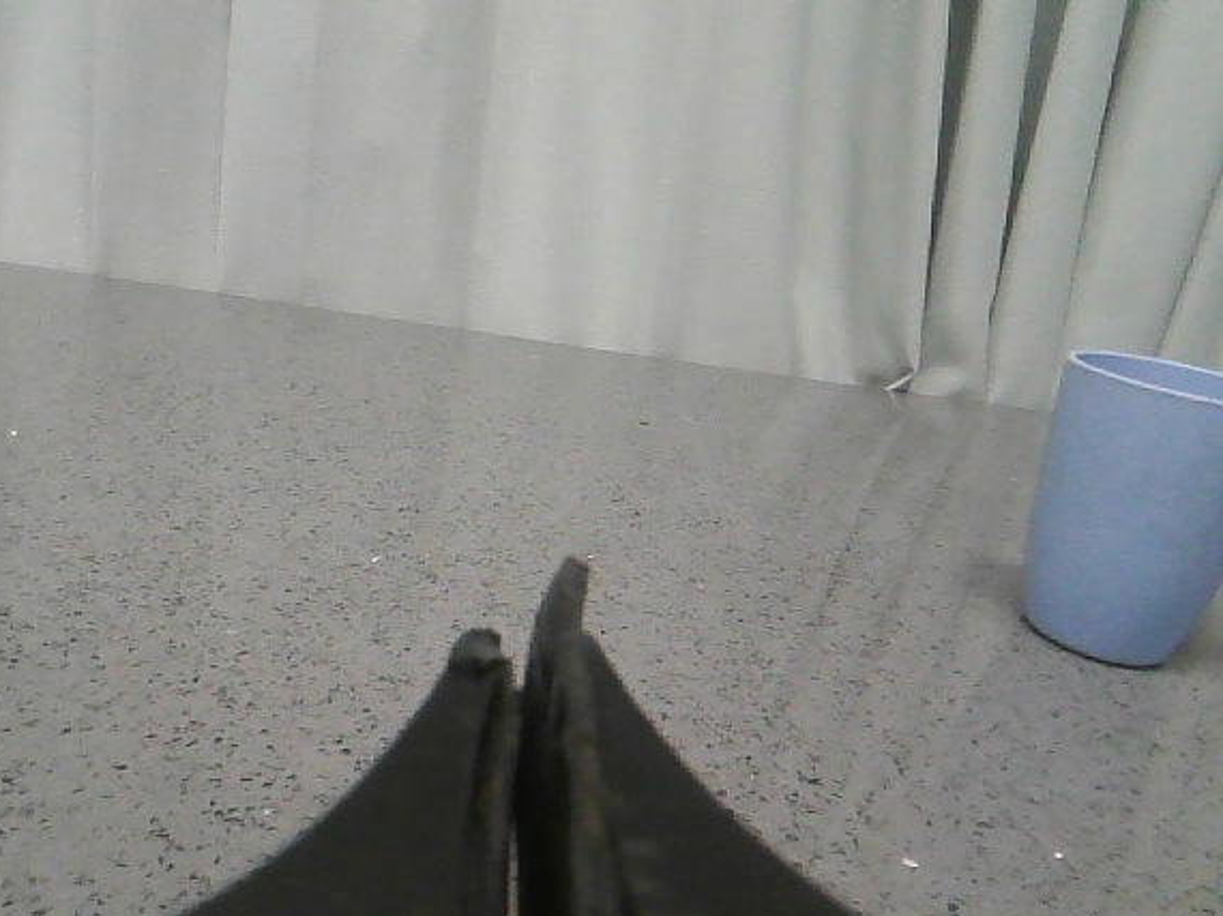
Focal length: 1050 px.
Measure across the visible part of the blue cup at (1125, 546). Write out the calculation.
True size ≈ 12.1 cm
Edges: (1112, 660), (1148, 356)
Apparent size = sqrt((1148 - 1112)^2 + (660 - 356)^2) = 306 px
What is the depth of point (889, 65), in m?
0.71
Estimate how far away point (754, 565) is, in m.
0.44
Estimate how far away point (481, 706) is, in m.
0.10
